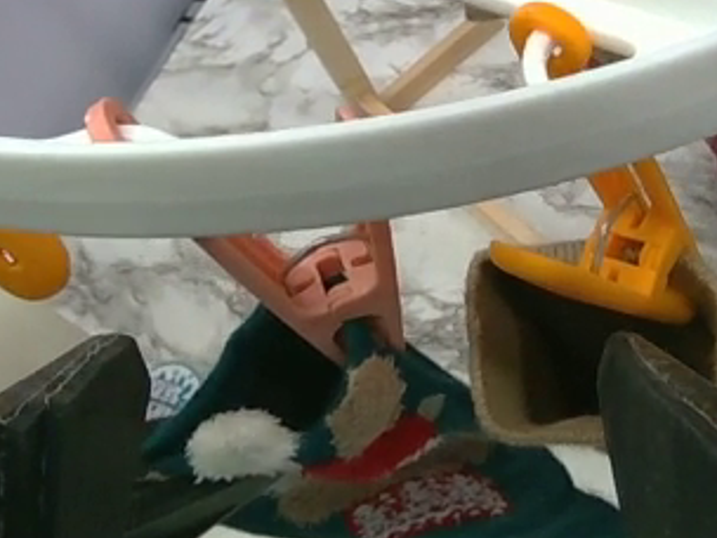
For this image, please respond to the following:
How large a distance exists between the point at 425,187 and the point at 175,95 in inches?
31.87

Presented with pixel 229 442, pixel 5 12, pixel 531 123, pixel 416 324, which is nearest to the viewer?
pixel 531 123

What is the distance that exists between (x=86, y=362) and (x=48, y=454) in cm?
2.1

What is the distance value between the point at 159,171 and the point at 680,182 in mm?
567

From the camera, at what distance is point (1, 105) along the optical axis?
0.85m

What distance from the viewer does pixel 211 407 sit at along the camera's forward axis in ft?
0.60

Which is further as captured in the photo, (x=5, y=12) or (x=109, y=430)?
(x=5, y=12)

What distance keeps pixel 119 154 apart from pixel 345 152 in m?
0.03

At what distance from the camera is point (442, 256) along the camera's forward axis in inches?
26.63

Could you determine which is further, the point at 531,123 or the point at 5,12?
the point at 5,12

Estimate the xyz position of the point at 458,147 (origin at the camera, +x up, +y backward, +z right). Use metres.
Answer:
(0.015, -0.114, 0.012)

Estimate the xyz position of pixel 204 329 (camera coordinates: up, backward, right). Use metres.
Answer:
(-0.047, -0.734, -0.120)

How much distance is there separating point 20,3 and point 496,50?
43.5 centimetres

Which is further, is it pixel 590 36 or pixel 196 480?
pixel 196 480

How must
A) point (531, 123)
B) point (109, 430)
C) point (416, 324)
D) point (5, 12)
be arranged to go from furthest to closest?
point (5, 12) > point (416, 324) > point (109, 430) > point (531, 123)

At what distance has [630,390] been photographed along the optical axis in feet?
0.42

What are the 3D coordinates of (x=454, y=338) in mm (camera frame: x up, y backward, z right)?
(-48, -640, 66)

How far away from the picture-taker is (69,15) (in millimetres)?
889

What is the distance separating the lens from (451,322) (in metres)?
0.65

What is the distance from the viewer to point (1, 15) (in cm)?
83.1

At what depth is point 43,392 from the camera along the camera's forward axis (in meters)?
0.12

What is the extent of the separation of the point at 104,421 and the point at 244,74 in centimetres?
76.6

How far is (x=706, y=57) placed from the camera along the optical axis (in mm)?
112
